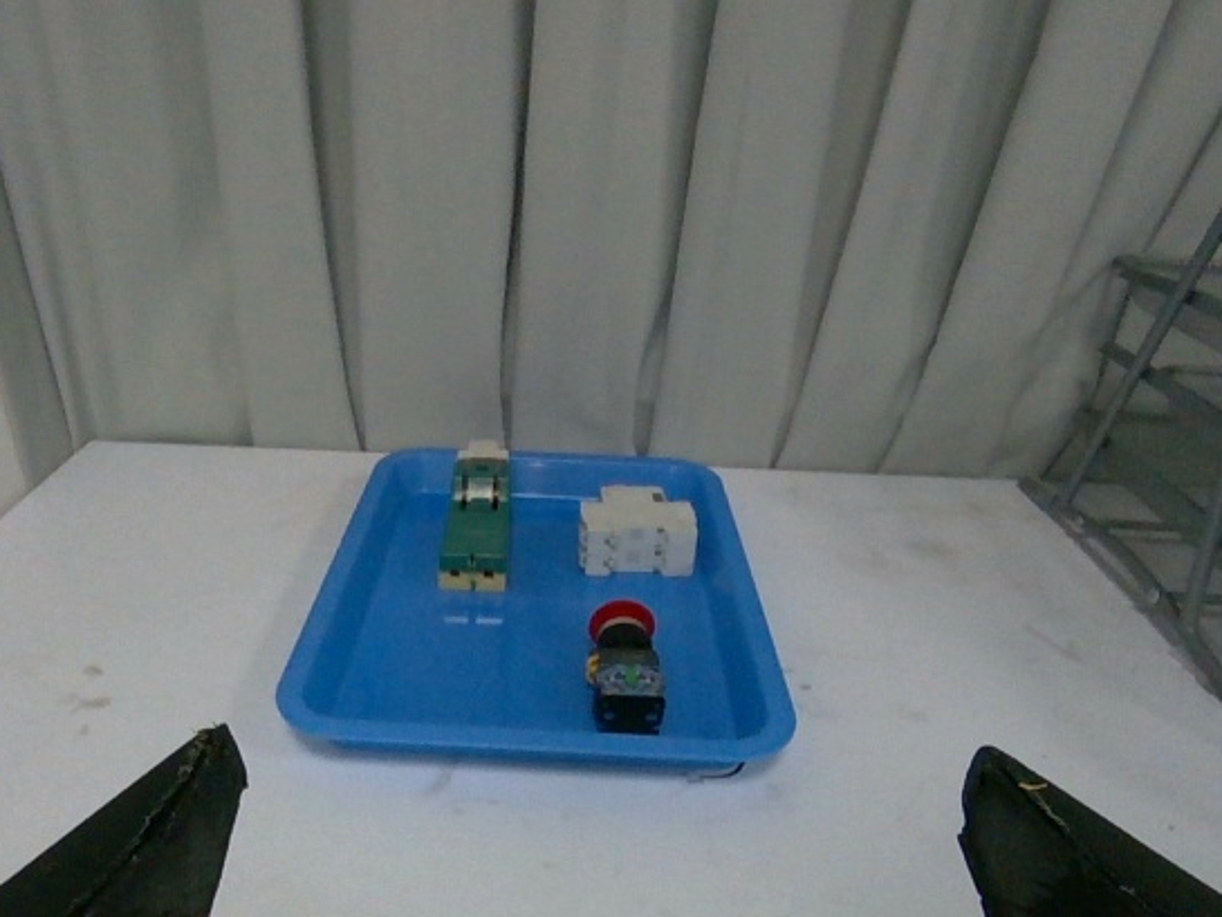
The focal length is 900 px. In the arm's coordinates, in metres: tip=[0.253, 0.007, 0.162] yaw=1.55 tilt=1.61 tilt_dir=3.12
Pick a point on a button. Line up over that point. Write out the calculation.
Button: pixel (628, 667)
Spot straight below the gripper: below the image
Offset right in the image ≈ 0.060 m
Offset up in the image ≈ 0.307 m
Image right, in the arm's axes = (cos(yaw), sin(yaw)) = (cos(1.55), sin(1.55)) = (0.021, 1.000)
Image up, in the arm's axes = (-sin(yaw), cos(yaw)) = (-1.000, 0.021)
Move = offset right × image right + offset up × image up = 0.060 × (0.021, 1.000) + 0.307 × (-1.000, 0.021) = (-0.306, 0.066) m
New position = tip + move = (0.253, 0.007) + (-0.306, 0.066) = (-0.053, 0.073) m
Length of the move = √((-0.306)² + 0.066²) = 0.313 m
Lined up before the move (within 0.02 m)? 0.313 ≥ 0.02, so no
